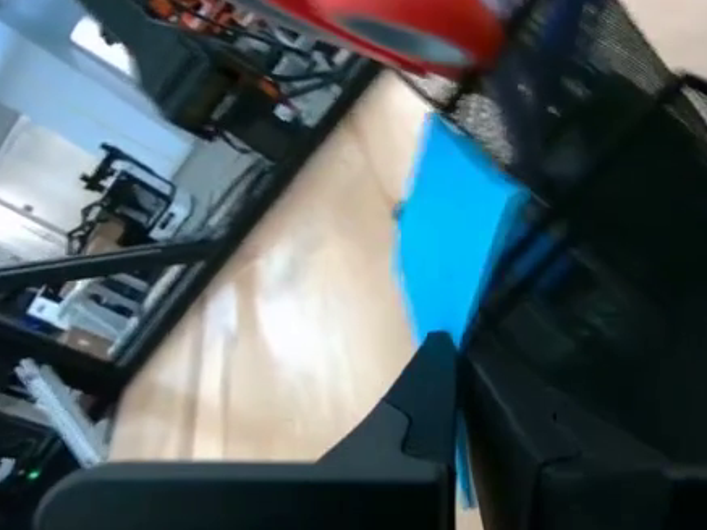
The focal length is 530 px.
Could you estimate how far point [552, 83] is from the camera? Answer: 13.5 cm.
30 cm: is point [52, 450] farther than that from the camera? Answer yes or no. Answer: Yes.
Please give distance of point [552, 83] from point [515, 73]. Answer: 1.1 cm.
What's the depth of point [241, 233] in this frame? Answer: 57.0 cm.
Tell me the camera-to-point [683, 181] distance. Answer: 15.2 cm.
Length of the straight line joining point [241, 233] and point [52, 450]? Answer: 40.5 cm.
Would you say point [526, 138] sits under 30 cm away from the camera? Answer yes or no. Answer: Yes.
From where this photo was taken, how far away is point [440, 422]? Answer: 6.6 cm.
